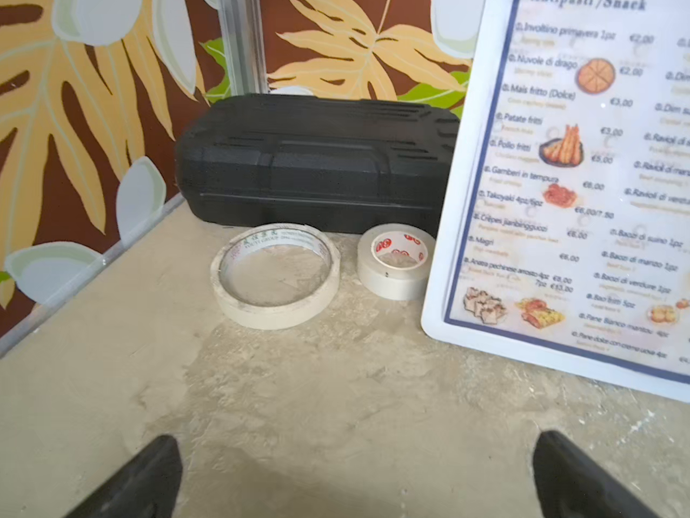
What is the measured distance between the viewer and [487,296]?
212 millimetres

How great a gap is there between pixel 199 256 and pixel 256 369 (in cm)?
11.4

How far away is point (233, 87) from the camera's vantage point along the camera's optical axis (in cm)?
49.3

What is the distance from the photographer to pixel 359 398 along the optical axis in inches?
8.16

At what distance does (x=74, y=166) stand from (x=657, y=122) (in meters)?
0.398

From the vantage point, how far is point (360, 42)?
0.448 m

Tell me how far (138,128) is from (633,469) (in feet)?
1.483

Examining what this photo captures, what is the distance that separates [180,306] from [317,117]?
0.189 meters

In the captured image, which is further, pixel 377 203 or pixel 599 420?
pixel 377 203

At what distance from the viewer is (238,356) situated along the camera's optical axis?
0.226 m

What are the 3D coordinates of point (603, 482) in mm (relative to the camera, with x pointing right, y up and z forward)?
(54, -43, 74)

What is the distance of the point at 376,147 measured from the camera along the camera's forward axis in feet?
0.938

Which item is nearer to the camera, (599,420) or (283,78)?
(599,420)

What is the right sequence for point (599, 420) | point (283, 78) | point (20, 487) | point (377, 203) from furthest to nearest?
point (283, 78) > point (377, 203) > point (599, 420) > point (20, 487)

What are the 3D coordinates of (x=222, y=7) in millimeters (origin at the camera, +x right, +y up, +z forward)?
(-148, 285, 440)

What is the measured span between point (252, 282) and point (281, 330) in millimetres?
46

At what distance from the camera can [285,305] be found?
0.776 feet

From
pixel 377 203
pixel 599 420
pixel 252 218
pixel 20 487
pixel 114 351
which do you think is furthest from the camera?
pixel 252 218

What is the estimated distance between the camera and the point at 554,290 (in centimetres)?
20.0

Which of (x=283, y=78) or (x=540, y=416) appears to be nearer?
(x=540, y=416)

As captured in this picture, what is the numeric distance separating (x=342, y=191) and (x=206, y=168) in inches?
4.11

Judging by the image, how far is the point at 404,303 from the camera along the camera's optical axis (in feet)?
0.844

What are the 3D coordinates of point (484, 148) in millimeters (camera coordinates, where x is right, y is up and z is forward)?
(72, 54, 183)
